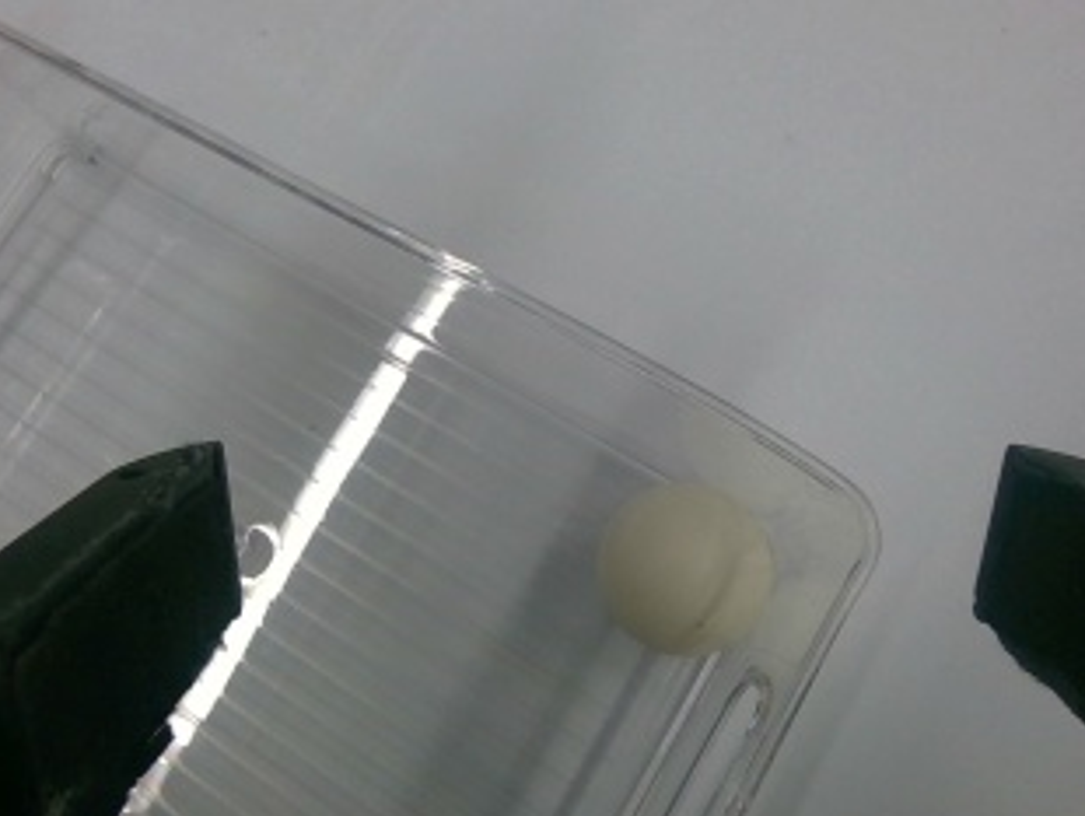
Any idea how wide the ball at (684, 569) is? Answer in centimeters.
Around 3.8 cm across.
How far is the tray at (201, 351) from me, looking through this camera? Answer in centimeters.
The depth is 23.1 cm.
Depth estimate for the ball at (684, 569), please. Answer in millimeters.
Around 165 mm.
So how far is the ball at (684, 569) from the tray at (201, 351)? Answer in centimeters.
Around 15.9 cm, point to point.
